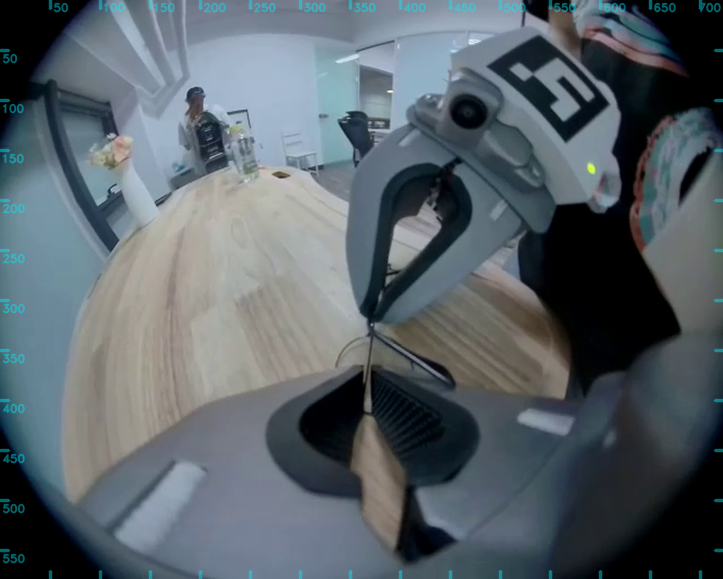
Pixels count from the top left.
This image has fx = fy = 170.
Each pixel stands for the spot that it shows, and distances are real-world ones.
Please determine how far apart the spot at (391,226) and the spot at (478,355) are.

The direct distance between the spot at (391,226) and the spot at (478,355) works out to 4.9 in.

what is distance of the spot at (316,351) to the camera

The spot at (316,351) has a depth from the camera of 4.8 in.

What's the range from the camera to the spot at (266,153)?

The camera sees the spot at (266,153) at a depth of 87.8 in.

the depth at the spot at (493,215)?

From where the picture was taken, the spot at (493,215) is about 3.8 in away.

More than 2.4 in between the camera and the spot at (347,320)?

yep

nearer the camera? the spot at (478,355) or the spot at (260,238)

The spot at (478,355) and the spot at (260,238) differ in depth, and the closer of them is the spot at (478,355).

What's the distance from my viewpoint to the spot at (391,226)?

The spot at (391,226) appears at a camera distance of 4.4 in.

